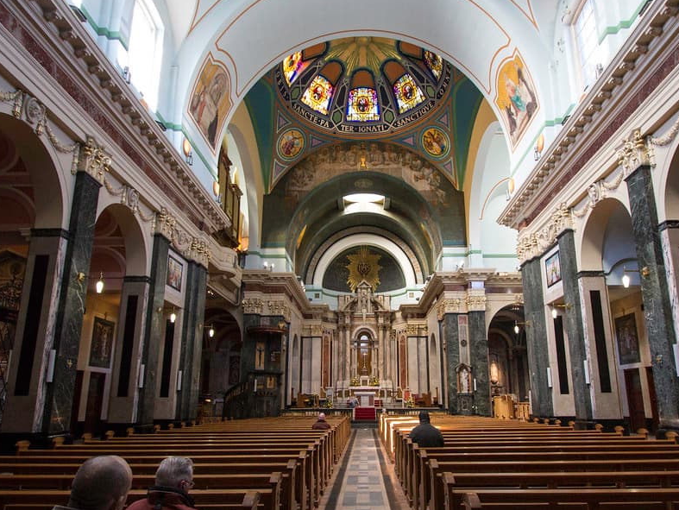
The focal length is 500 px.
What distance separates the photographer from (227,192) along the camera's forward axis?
66.5 feet

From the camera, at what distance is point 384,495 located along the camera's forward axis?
22.4 feet

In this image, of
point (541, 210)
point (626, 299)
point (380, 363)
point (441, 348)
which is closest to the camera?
point (541, 210)

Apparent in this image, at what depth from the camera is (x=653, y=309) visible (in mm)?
7612

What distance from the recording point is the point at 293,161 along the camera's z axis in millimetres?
23498

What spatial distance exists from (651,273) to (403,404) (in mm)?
20874

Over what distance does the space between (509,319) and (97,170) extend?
78.3 feet

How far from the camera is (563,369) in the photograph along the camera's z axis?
11886mm

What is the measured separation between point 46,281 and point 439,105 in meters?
18.0

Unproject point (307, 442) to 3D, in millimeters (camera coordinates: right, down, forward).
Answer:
(-429, 2555, 6755)

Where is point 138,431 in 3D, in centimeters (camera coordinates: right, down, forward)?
(-413, 363, 1037)

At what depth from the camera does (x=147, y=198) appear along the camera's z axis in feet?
36.7

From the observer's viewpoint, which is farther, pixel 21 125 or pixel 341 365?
pixel 341 365

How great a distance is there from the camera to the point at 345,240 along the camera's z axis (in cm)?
3269

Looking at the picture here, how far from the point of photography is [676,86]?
7.23 meters

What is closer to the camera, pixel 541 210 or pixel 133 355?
pixel 133 355

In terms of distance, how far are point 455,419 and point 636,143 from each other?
8997mm

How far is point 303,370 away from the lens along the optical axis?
95.9 feet

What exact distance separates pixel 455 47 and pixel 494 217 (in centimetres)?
989

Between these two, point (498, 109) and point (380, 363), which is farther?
point (380, 363)

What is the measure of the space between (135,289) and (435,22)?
11.0 metres

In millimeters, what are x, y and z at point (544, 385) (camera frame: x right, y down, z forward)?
(5198, 3299, 12326)

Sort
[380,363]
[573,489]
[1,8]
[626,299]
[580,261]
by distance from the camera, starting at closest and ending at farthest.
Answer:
[573,489] < [1,8] < [580,261] < [626,299] < [380,363]
